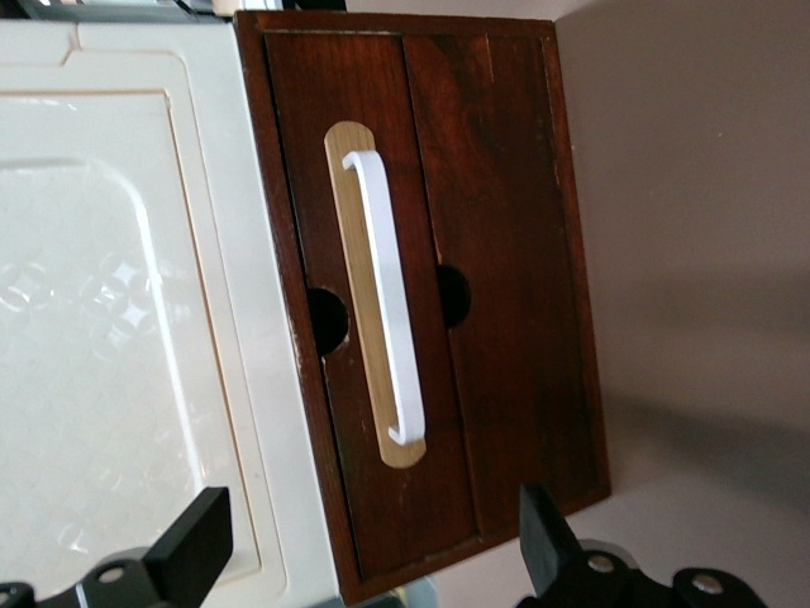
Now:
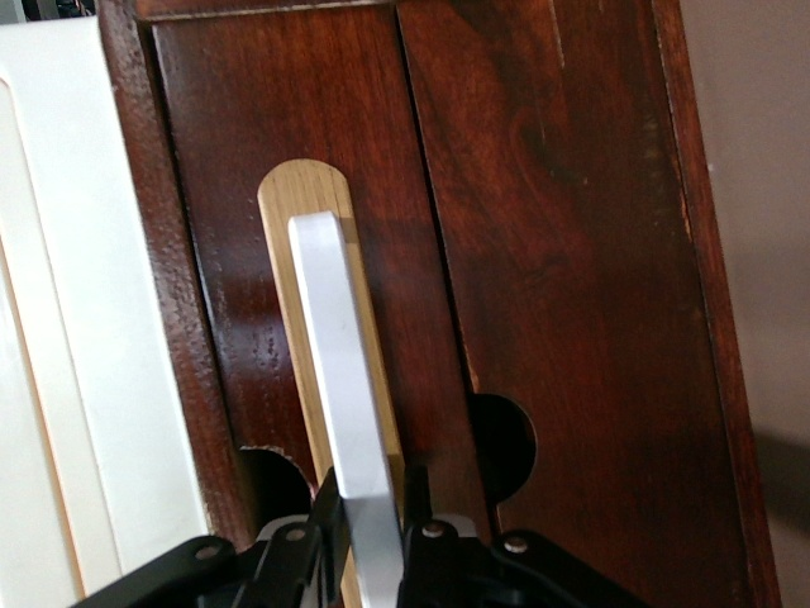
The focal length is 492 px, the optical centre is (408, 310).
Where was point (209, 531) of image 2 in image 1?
[290, 332]
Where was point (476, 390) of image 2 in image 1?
[440, 263]
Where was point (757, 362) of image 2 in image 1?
[591, 258]
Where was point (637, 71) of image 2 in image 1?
[533, 88]
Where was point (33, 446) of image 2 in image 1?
[191, 275]
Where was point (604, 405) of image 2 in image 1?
[509, 277]
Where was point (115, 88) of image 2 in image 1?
[244, 69]
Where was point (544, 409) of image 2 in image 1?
[477, 277]
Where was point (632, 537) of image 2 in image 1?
[522, 355]
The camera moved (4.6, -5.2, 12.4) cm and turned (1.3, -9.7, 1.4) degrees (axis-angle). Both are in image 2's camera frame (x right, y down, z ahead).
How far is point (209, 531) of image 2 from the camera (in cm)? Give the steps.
Match in image 1: (290, 332)
Lens distortion: small
Corrected for the turn = (290, 332) rotated by (-1.3, 9.7, -1.4) degrees = (376, 344)
Shift in y = 344 - 531 = -187 px
Pixels from centre = 344 - 310 = 34 px
Depth = (focal length * move down - pixels from centre * move ahead) / shift = (492 * (-5.2) - 34 * 12.4) / (-187) = (-2558.4 - 421.6) / (-187) = -2980 / (-187) = 15.9 cm
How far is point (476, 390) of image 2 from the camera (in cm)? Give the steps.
Match in image 1: (440, 263)
Lens distortion: small
Corrected for the turn = (440, 263) rotated by (-1.3, 9.7, -1.4) degrees = (524, 271)
Shift in y = 271 - 390 = -119 px
Pixels from centre = 271 - 310 = -39 px
Depth = (focal length * move down - pixels from centre * move ahead) / shift = (492 * (-5.2) - (-39) * 12.4) / (-119) = (-2558.4 - (-483.6)) / (-119) = -2074.8 / (-119) = 17.4 cm
